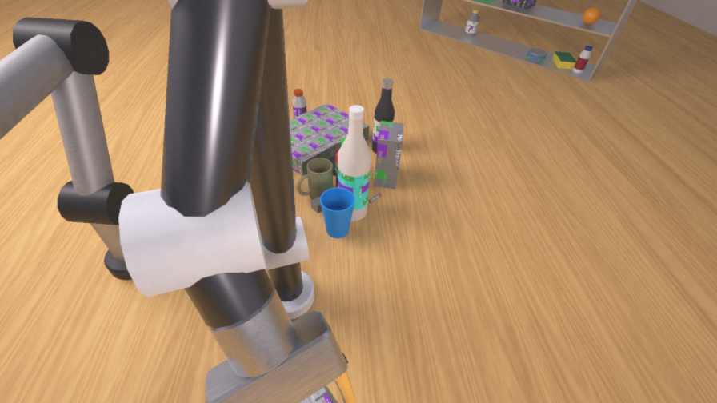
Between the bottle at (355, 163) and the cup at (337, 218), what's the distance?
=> Going straight from the bottle at (355, 163) to the cup at (337, 218) covers 132 mm.
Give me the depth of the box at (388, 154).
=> The z-distance from the camera to the box at (388, 154) is 927 mm.
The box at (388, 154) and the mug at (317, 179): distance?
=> A string stretched from the box at (388, 154) to the mug at (317, 179) would measure 197 mm.
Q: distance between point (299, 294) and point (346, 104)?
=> A straight line from point (299, 294) to point (346, 104) would be 842 mm long.
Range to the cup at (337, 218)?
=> Relative to the camera, the cup at (337, 218) sits at a depth of 805 mm.
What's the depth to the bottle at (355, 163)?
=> From the lens, the bottle at (355, 163) is about 782 mm away.
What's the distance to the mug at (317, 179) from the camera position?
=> The estimated depth of the mug at (317, 179) from the camera is 902 mm.
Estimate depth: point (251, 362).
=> Point (251, 362) has a depth from the camera of 290 mm.
